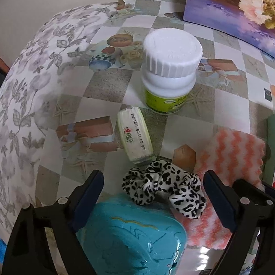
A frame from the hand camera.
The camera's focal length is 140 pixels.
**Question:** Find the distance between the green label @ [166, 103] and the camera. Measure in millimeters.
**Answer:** Looking through the camera, the green label @ [166, 103] is about 146 mm away.

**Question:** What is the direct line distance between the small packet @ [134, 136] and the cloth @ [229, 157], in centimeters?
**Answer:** The distance from the small packet @ [134, 136] to the cloth @ [229, 157] is 10.0 cm.

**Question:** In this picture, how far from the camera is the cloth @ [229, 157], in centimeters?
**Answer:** In this image, the depth of the cloth @ [229, 157] is roughly 13.3 cm.

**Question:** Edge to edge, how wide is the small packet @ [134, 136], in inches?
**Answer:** The real width of the small packet @ [134, 136] is roughly 1.0 in.

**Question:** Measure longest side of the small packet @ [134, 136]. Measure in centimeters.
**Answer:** In real life, the small packet @ [134, 136] is about 5.0 cm long.

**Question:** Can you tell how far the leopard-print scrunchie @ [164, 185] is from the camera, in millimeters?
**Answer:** From the viewpoint of this photo, the leopard-print scrunchie @ [164, 185] is 114 mm away.

